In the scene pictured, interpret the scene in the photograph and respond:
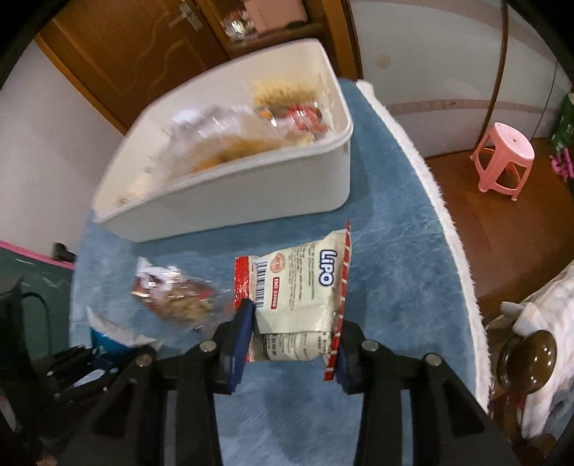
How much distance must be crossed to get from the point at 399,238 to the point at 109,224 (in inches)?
12.49

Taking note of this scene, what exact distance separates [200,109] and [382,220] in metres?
0.344

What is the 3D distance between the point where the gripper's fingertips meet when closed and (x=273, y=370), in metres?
0.076

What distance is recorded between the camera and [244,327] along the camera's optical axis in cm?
9.3

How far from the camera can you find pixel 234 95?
287 mm

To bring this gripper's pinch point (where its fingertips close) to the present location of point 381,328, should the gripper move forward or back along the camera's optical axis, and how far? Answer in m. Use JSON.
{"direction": "forward", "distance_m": 0.021}

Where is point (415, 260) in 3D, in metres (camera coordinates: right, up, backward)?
(0.106, -0.011, -0.160)

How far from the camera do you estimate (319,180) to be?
0.502 ft

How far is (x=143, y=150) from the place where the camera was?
0.897 ft

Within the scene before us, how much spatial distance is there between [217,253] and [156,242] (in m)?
0.116

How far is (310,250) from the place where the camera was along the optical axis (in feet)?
0.368

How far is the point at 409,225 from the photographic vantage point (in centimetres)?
17.1

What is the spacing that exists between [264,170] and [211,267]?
124 millimetres

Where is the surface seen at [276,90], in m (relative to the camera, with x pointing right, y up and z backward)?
(-0.015, 0.205, -0.235)

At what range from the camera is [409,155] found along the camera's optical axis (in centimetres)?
19.6

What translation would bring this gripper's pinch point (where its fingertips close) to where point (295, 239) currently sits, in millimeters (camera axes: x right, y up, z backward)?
(6, 43, -71)

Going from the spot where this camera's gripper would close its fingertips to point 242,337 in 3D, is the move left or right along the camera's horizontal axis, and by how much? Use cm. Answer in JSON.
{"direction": "left", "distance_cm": 2.0}

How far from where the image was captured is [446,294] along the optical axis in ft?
0.464

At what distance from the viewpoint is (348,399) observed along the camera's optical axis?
5.38 inches

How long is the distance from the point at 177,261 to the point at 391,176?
0.252 meters

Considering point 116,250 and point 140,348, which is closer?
point 140,348

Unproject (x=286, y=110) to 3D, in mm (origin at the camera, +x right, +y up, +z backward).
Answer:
(-1, 168, -233)

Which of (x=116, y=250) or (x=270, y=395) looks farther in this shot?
(x=116, y=250)

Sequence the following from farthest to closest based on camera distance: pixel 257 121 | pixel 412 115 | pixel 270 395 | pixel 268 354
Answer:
pixel 412 115 → pixel 257 121 → pixel 270 395 → pixel 268 354

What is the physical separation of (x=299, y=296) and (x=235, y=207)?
11.7 centimetres

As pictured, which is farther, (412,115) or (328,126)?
(412,115)

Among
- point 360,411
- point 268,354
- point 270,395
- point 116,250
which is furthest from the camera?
point 116,250
